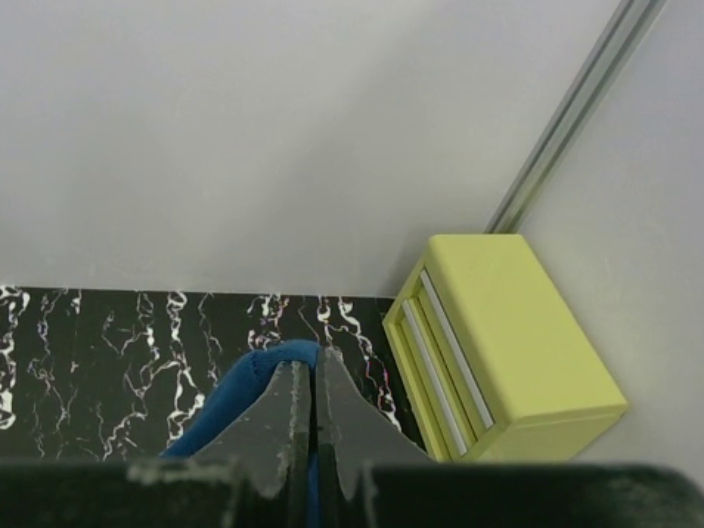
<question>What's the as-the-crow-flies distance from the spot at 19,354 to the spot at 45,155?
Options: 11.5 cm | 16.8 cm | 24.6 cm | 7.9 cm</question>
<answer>24.6 cm</answer>
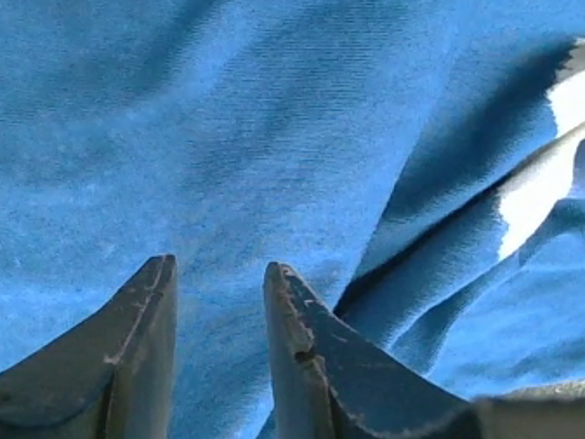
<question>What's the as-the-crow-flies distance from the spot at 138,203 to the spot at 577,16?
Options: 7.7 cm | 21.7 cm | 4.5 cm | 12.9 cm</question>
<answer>12.9 cm</answer>
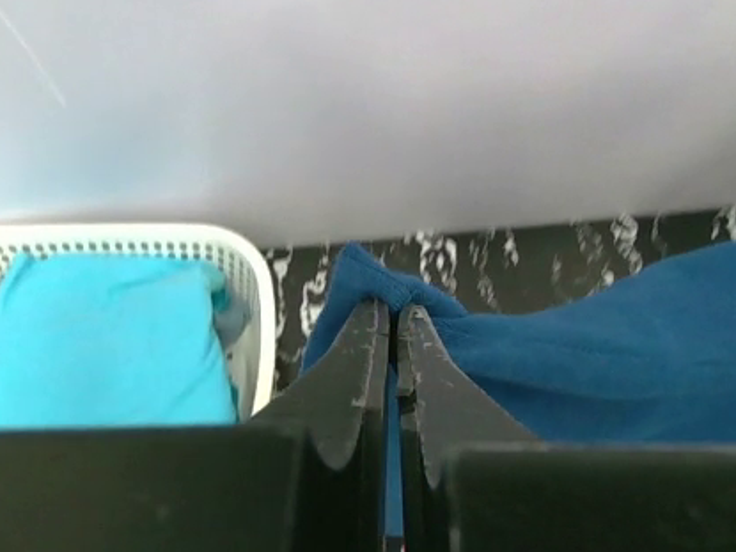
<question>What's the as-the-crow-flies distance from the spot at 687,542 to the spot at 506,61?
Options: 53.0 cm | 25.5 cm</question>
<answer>53.0 cm</answer>
